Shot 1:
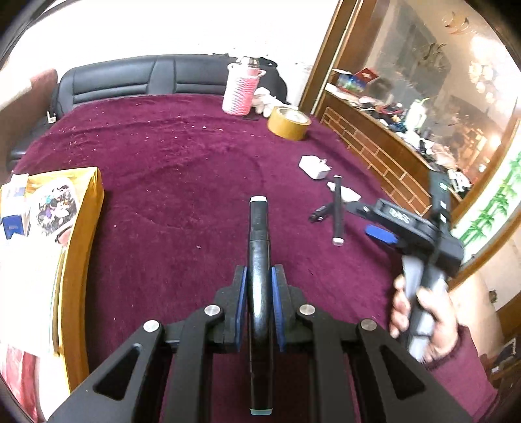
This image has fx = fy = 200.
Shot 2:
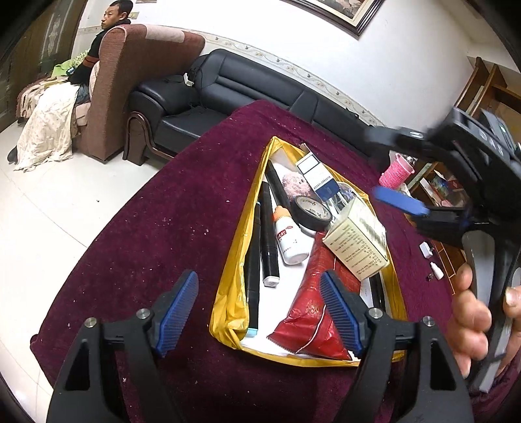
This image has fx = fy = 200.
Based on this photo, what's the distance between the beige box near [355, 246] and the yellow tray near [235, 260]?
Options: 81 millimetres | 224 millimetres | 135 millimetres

135 millimetres

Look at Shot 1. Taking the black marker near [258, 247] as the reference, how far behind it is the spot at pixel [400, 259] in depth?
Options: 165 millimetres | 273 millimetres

165 millimetres

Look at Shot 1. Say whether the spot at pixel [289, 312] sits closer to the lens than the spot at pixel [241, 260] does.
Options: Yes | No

Yes

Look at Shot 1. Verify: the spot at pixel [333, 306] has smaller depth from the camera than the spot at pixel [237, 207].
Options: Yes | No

Yes

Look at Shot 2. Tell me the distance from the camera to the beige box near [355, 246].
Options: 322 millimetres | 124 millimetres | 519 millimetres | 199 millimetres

199 millimetres

